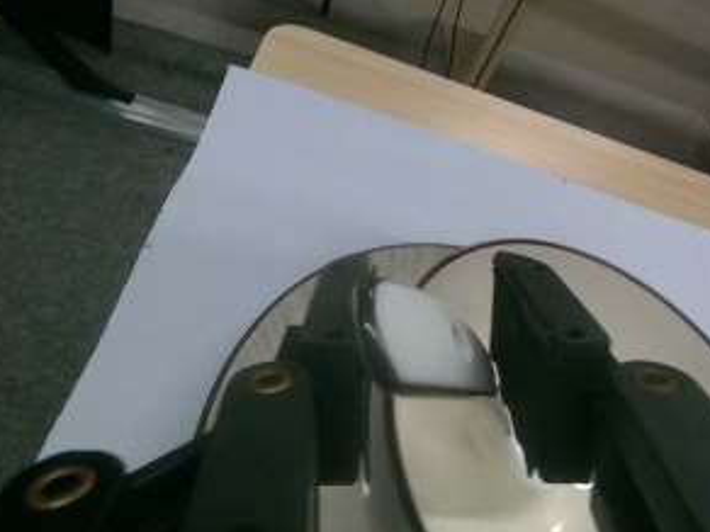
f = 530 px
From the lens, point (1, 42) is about 46 inches away.
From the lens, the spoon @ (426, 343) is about 4 inches away.
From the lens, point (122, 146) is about 44 inches away.
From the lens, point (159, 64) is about 51 inches away.
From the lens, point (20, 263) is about 36 inches away.
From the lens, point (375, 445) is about 3 inches away.
